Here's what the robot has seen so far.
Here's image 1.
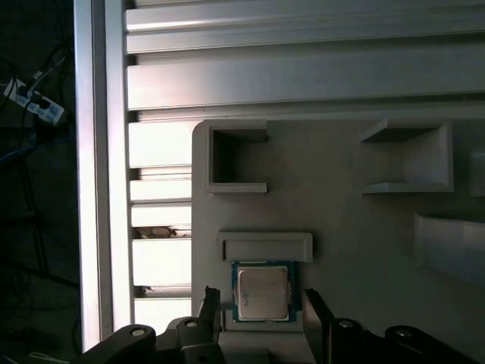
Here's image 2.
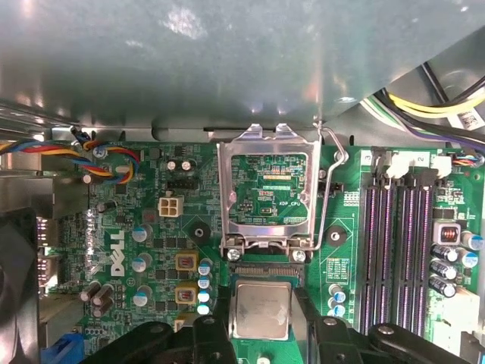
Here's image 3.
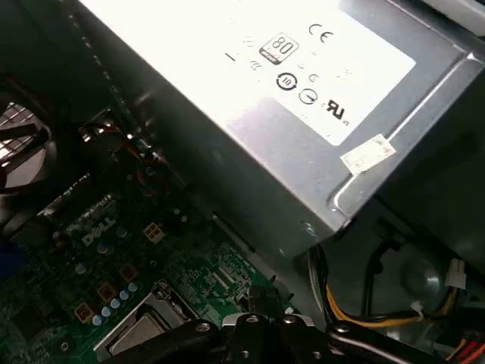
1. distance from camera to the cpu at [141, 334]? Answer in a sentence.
Along the camera's viewing axis, the cpu at [141, 334] is 191 mm out.
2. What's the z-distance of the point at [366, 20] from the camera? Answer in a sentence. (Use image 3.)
The point at [366, 20] sits 102 mm from the camera.
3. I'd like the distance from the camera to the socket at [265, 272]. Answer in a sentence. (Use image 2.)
By my estimate, the socket at [265, 272] is 163 mm from the camera.
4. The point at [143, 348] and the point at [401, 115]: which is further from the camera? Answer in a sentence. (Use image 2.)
Of the point at [143, 348] and the point at [401, 115], the one farther from the camera is the point at [401, 115].
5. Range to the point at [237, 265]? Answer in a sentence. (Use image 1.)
The camera is separated from the point at [237, 265] by 181 mm.
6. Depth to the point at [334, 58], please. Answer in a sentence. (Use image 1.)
By my estimate, the point at [334, 58] is 199 mm from the camera.
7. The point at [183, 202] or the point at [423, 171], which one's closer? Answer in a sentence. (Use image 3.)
From the camera's viewpoint, the closer of the point at [423, 171] and the point at [183, 202] is the point at [423, 171].
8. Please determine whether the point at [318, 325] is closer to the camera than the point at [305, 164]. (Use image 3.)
no
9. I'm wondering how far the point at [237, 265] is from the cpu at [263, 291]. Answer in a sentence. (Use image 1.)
The cpu at [263, 291] and the point at [237, 265] are 22 mm apart.
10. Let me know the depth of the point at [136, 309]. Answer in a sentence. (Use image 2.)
Relative to the camera, the point at [136, 309] sits at a depth of 169 mm.
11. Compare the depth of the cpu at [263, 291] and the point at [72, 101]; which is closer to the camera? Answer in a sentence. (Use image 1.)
Depth-wise, of the cpu at [263, 291] and the point at [72, 101], the nearer is the cpu at [263, 291].
